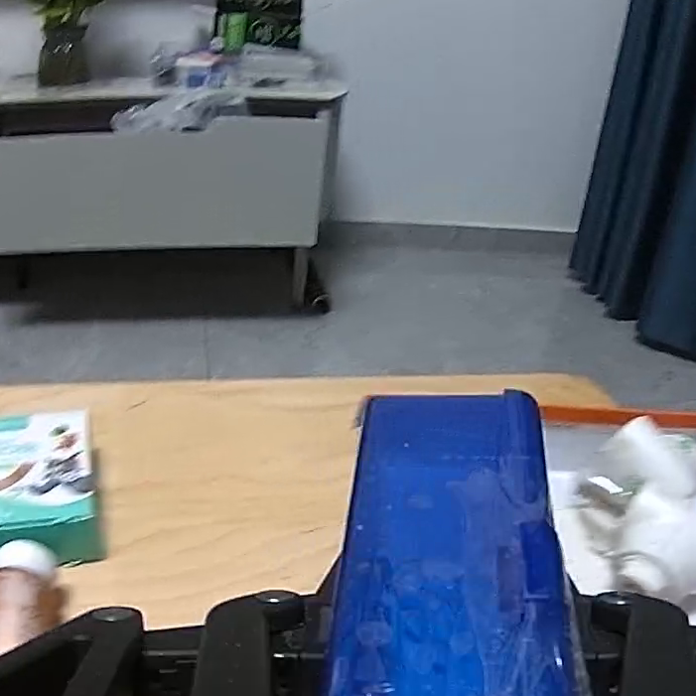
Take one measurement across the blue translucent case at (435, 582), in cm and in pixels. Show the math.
Physical size ≈ 3.1 cm
Endpoints: (334, 582), (565, 582)
Size in pixels = 565 - 334 = 231 px
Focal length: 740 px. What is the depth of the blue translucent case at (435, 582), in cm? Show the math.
Distance = focal length · physical size / size in pixels = 740 · 3.1 / 231 = 9.9 cm
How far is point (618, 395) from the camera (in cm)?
139.6
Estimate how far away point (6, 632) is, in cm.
25.9
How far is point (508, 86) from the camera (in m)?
1.701
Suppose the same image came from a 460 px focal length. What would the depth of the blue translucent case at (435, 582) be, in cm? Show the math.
Distance = focal length · physical size / size in pixels = 460 · 3.1 / 231 = 6.2 cm
